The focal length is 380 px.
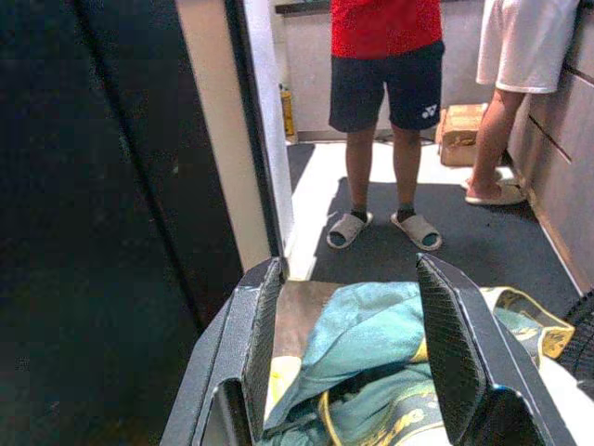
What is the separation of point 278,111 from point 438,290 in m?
1.163

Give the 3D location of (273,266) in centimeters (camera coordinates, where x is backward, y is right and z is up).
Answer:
(-10.3, -0.7, -1.1)

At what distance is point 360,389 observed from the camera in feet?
0.926

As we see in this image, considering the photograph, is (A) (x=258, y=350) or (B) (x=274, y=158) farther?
(B) (x=274, y=158)

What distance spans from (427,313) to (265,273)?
4.5 cm

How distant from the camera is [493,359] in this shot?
0.229ft

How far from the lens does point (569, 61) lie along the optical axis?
4.185ft

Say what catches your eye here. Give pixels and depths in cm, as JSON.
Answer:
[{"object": "teal garment", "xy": [371, 324], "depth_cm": 27.5}]

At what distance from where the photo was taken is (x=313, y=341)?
0.319m

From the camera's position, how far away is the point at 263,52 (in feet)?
3.408

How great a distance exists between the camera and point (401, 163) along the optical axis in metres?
1.373

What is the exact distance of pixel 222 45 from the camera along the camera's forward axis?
0.883 metres

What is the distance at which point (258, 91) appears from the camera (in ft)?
3.331

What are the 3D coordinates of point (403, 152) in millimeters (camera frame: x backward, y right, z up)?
(-1345, 372, 258)

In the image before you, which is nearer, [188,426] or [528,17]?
[188,426]

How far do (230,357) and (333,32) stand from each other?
126.2cm

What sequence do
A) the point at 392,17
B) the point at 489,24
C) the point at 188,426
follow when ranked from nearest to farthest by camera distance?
1. the point at 188,426
2. the point at 392,17
3. the point at 489,24
